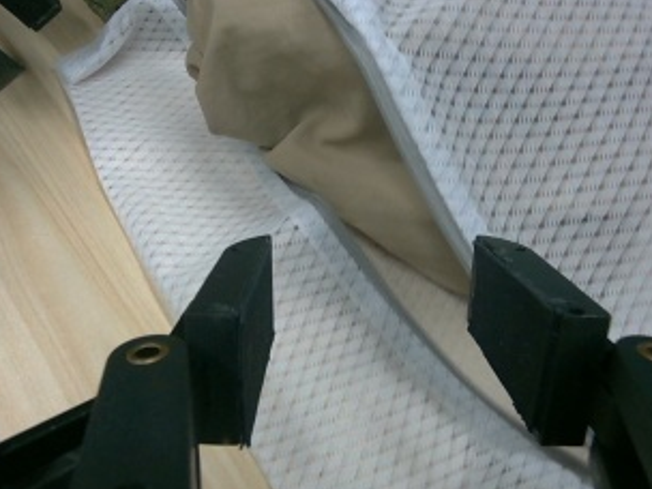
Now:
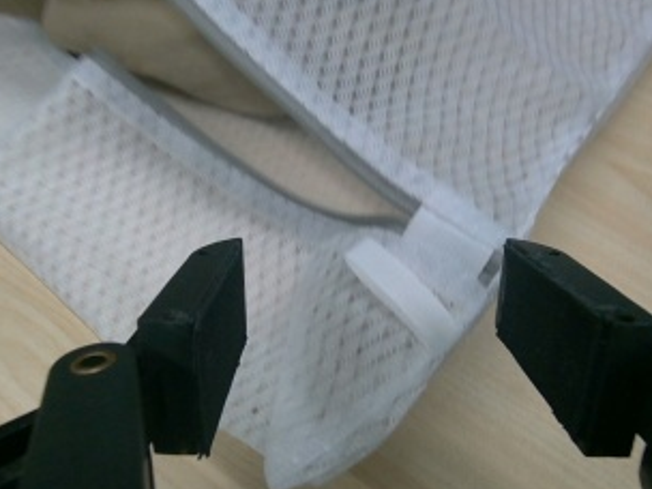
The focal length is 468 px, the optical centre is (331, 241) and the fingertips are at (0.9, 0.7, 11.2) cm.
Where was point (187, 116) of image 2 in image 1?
[381, 273]
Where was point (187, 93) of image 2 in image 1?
[388, 250]
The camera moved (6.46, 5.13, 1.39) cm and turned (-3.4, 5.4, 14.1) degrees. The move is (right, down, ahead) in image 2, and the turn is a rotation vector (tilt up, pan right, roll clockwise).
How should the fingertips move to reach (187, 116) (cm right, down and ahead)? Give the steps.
Match in image 1: (381, 273)
Lens distortion: small
With the camera's turn undone = (381, 273) rotated by (3.4, -5.4, -14.1) degrees = (340, 238)
Shift in x = 340 - 187 = 153 px
Pixels from centre = 340 - 331 = 9 px
Depth = (focal length * move right - pixels from centre * move ahead) / shift = (468 * 6.46 - 9 * 1.39) / 153 = (3023.28 - 12.51) / 153 = 3010.77 / 153 = 19.7 cm
Right of the camera = (x - centre x) * depth / focal length = (187 - 331) * 19.7 / 468 = -6.1 cm
Down from the camera = (y - centre y) * depth / focal length = (116 - 241) * 19.7 / 468 = -5.3 cm
From the fingertips = (right, down, depth) - fingertips = (-6.1, -5.3, 19.7) - (0.9, 0.7, 11.2) = (-7.0, -6.0, 8.5) cm
Would the fingertips close on that exact spot? no
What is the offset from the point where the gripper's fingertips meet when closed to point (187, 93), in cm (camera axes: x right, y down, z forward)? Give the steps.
Match in image 1: (388, 250)
Lens distortion: small
With the camera's turn undone = (388, 250) rotated by (3.4, -5.4, -14.1) degrees = (341, 214)
Shift in x = 341 - 187 = 154 px
Pixels from centre = 341 - 331 = 10 px
Depth = (focal length * move right - pixels from centre * move ahead) / shift = (468 * 6.46 - 10 * 1.39) / 154 = (3023.28 - 13.9) / 154 = 3009.38 / 154 = 19.5 cm
Right of the camera = (x - centre x) * depth / focal length = (187 - 331) * 19.5 / 468 = -6.0 cm
Down from the camera = (y - centre y) * depth / focal length = (93 - 241) * 19.5 / 468 = -6.2 cm
From the fingertips = (right, down, depth) - fingertips = (-6.0, -6.2, 19.5) - (0.9, 0.7, 11.2) = (-6.9, -6.9, 8.3) cm
Would the fingertips close on that exact spot? no
